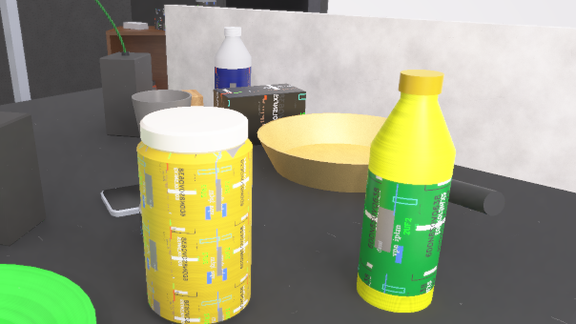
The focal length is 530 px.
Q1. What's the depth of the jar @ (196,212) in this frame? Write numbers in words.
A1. thirty-five centimetres

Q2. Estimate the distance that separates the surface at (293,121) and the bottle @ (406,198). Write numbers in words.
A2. forty-four centimetres

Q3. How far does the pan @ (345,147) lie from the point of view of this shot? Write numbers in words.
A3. eighty-two centimetres

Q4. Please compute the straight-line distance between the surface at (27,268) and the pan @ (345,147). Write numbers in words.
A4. fifty-one centimetres

